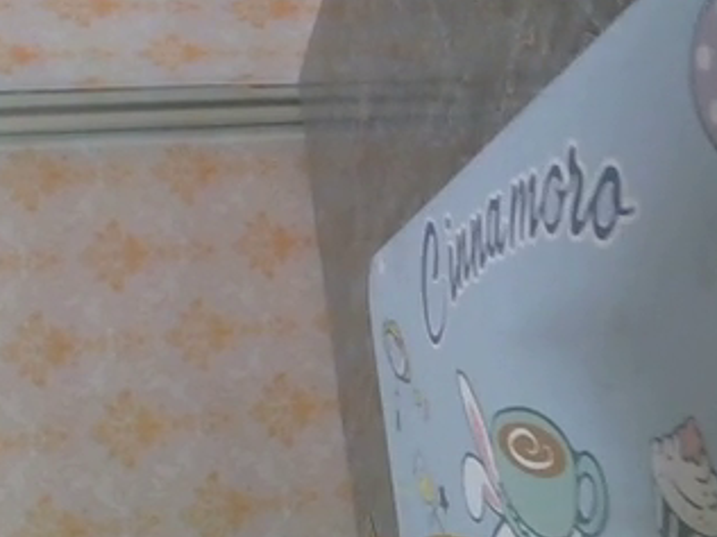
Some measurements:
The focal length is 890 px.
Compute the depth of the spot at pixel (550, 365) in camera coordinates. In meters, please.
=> 0.119 meters
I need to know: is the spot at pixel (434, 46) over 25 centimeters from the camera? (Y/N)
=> Y
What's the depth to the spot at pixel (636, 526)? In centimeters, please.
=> 10.0 centimeters
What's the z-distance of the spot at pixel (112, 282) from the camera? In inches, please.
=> 28.9 inches
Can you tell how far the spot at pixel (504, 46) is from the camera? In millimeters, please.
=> 312 millimeters
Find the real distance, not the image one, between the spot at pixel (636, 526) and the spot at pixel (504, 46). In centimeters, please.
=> 23.9 centimeters
